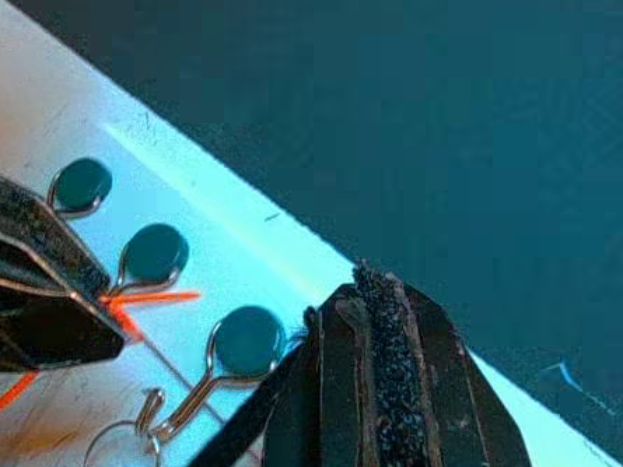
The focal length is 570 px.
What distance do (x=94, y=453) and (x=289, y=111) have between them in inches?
5.09

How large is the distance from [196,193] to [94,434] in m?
0.083

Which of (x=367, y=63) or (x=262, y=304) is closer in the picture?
(x=262, y=304)

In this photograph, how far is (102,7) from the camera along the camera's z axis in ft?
0.807

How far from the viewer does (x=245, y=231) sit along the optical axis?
18.8cm

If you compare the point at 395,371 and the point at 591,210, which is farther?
the point at 591,210

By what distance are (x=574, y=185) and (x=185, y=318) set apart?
0.128 metres

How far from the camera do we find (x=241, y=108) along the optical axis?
211 millimetres

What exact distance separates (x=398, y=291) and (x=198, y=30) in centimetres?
17.6

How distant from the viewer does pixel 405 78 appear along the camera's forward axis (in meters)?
0.206

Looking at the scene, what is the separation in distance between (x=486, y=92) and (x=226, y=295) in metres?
0.113

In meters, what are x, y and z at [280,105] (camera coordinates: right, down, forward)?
(-0.011, -0.047, 0.210)

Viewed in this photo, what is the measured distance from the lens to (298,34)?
0.730 ft

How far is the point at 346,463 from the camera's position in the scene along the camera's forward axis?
6.7 centimetres

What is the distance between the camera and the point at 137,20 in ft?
0.783

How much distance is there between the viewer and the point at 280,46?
0.221m

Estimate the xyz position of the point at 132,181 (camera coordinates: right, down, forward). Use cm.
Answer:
(-6.5, -1.9, 20.5)

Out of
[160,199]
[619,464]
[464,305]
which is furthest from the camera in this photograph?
[160,199]

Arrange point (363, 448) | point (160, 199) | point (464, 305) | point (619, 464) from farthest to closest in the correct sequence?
point (160, 199)
point (464, 305)
point (619, 464)
point (363, 448)

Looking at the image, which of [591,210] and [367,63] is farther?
[367,63]

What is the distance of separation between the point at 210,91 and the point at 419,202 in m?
0.092

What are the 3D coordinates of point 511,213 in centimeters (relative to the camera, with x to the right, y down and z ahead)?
(6.2, -0.6, 17.6)

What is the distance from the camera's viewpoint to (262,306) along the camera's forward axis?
0.570ft
